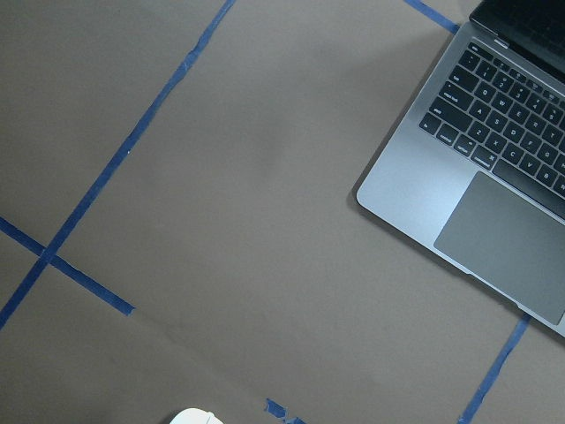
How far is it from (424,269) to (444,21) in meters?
0.246

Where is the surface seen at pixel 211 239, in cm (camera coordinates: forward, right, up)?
(37.7, -6.6, -2.3)

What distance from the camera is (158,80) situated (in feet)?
1.273

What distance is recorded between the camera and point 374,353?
0.373 meters

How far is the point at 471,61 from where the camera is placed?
0.398m

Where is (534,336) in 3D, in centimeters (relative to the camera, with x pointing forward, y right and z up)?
(38.1, 23.4, -11.4)

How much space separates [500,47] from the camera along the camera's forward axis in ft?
1.314

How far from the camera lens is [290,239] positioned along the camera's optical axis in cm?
38.0

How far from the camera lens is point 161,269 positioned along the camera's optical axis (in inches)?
14.66

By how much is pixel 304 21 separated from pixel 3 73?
0.948 feet

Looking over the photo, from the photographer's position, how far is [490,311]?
381 millimetres

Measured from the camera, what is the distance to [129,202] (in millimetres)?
377

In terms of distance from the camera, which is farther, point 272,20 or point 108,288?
point 272,20

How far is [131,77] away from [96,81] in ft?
0.106

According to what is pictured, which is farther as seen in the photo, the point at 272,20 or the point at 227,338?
the point at 272,20

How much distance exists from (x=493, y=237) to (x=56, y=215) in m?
0.403

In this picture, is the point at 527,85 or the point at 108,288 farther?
the point at 527,85

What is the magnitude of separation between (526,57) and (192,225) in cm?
36.1

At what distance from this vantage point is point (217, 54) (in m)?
0.393

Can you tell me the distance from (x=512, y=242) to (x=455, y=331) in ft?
0.327

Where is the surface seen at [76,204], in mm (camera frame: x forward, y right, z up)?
(374, -188, 9)
